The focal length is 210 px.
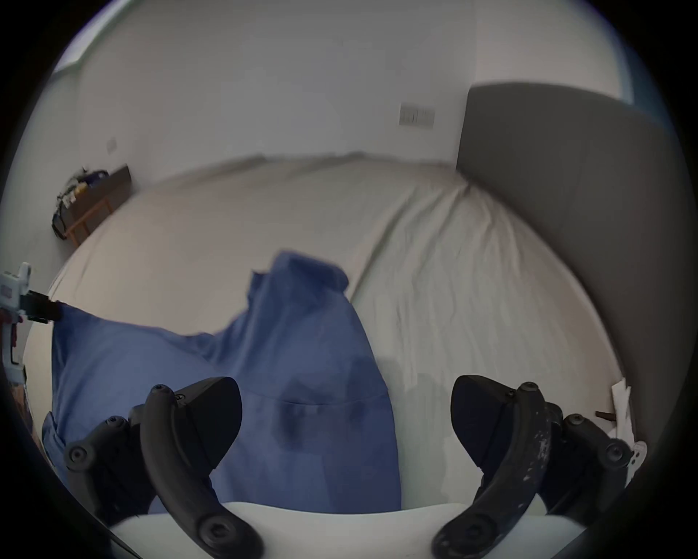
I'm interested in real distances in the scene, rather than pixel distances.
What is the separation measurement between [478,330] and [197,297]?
0.39 meters

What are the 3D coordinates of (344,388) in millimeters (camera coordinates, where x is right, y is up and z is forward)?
(-5, -110, 191)

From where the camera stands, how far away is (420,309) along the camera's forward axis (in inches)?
9.92

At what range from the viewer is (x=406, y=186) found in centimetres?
58.4

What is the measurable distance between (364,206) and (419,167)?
57.0cm

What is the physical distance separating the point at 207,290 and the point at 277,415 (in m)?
0.20

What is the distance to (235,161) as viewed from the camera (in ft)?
2.84

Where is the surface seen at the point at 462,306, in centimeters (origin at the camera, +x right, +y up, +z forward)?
(15.7, -3.6, 25.6)

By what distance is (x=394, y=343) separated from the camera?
0.22 metres

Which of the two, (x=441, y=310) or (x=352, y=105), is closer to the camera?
(x=441, y=310)

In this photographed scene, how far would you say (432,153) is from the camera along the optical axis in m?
0.90

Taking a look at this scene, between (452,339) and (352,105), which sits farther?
(352,105)

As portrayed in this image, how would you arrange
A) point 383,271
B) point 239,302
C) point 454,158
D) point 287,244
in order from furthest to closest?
1. point 454,158
2. point 287,244
3. point 383,271
4. point 239,302

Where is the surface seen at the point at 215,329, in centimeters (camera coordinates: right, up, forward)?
(-16.3, -6.0, 21.4)

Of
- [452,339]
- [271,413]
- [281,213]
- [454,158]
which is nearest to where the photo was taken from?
[271,413]

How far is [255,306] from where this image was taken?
0.753 ft

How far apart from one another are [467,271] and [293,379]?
303 millimetres

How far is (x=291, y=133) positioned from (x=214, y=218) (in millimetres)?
734

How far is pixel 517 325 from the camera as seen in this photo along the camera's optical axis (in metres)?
0.23

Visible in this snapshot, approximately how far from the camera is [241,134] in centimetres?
82.6

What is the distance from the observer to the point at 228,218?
415 mm

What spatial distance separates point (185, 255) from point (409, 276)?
1.340 ft
